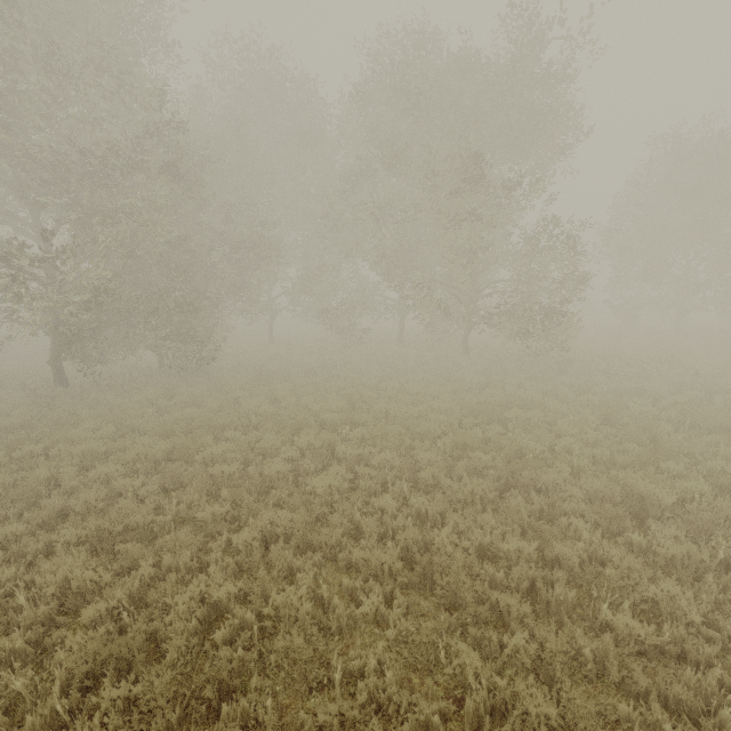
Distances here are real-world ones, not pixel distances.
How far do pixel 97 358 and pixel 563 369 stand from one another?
1949 cm

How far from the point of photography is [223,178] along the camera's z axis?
747 inches

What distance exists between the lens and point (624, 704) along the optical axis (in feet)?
11.1

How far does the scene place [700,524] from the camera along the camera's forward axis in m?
5.51

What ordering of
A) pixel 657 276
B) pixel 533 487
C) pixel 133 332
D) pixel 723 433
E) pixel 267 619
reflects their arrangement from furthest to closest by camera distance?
pixel 657 276, pixel 133 332, pixel 723 433, pixel 533 487, pixel 267 619

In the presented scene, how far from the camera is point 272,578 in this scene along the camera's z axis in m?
5.43

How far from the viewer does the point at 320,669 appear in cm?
392

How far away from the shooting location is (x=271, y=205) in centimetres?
2211

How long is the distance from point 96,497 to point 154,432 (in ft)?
13.1

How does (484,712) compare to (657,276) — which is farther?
(657,276)

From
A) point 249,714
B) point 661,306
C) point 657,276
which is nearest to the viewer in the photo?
point 249,714

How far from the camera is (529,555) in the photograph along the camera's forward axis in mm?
5125

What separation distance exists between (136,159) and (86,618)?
14.4 m

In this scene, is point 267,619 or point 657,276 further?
point 657,276

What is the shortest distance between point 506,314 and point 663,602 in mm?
14381

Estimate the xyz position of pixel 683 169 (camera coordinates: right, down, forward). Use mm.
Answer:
(17855, -10995, 20516)

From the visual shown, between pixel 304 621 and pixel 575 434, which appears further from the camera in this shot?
pixel 575 434

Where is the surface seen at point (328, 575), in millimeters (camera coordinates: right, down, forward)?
(-553, 3120, 5441)

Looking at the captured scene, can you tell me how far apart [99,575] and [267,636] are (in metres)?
2.53

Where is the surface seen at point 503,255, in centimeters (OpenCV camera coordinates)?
(617, -494, 1638)

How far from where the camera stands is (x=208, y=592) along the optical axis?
4.71 meters

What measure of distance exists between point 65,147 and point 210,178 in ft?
15.8

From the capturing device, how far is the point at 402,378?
15.1m
